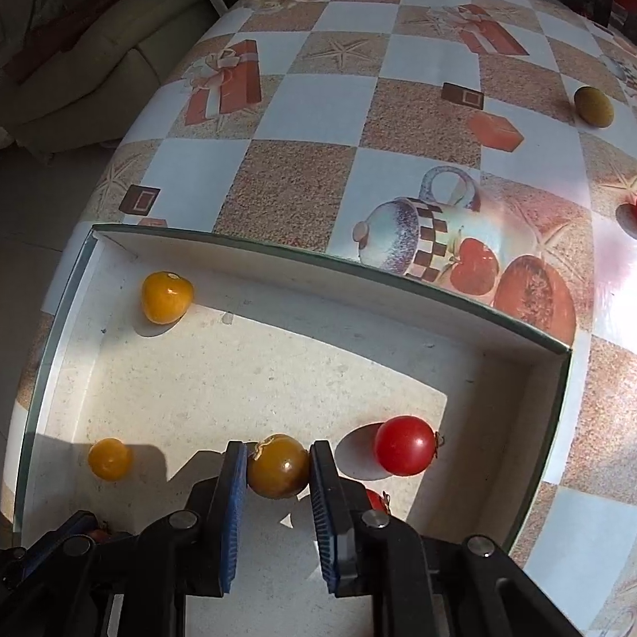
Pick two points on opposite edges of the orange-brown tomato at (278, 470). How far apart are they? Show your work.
Actual size ≈ 2.3 cm
Opposite edges: (278, 433), (278, 499)
Size in pixels = 499 - 433 = 66 px
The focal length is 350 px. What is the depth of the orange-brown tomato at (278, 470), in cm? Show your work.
Depth = focal length * actual size / size in pixels = 350 * 2.3 / 66 = 12.2 cm
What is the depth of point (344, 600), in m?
0.122
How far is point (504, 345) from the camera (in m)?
0.105
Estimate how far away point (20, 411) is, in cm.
19.7
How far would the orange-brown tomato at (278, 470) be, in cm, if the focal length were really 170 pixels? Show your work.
Depth = focal length * actual size / size in pixels = 170 * 2.3 / 66 = 5.9 cm
